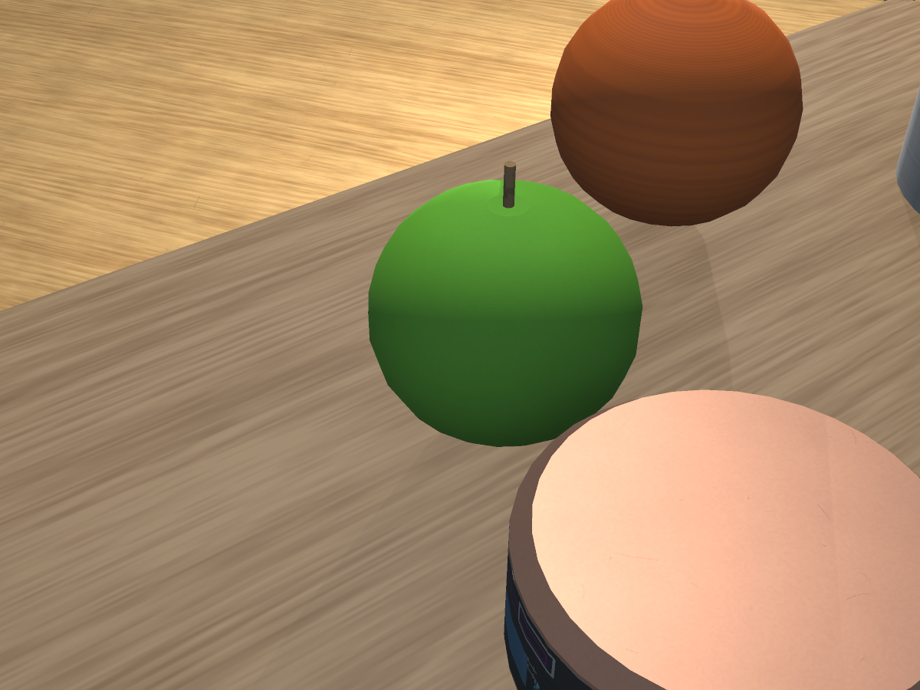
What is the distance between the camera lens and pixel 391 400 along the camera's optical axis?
0.924ft

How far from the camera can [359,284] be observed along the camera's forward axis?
0.320 meters

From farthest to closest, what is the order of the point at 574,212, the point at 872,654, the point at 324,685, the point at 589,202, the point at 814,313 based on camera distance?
the point at 589,202 > the point at 814,313 > the point at 574,212 > the point at 324,685 > the point at 872,654

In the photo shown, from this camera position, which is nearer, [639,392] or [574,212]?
[574,212]

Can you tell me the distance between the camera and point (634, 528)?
0.202 metres

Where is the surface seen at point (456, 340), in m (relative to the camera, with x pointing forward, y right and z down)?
(0.233, -0.001, -0.001)

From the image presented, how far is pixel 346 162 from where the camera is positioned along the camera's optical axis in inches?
41.57

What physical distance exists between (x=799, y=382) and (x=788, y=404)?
0.206 feet

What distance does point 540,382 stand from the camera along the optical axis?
235 millimetres

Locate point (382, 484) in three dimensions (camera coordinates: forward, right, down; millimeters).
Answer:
(259, -18, 32)

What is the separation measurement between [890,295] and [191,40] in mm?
1094

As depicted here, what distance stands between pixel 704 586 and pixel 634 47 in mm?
166

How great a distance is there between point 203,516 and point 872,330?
184 mm

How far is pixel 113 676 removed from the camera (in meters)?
0.218

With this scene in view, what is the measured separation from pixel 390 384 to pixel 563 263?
0.050 m

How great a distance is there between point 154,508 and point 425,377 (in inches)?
2.75

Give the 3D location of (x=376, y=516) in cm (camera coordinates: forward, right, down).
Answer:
(25.1, -1.9, 3.9)

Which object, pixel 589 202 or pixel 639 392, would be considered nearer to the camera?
pixel 639 392

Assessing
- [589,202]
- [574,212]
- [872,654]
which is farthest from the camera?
[589,202]

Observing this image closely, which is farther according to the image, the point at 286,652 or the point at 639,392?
the point at 639,392

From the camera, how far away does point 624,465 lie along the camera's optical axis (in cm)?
21.5

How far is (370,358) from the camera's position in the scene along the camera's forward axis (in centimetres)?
29.5

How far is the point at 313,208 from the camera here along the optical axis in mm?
352
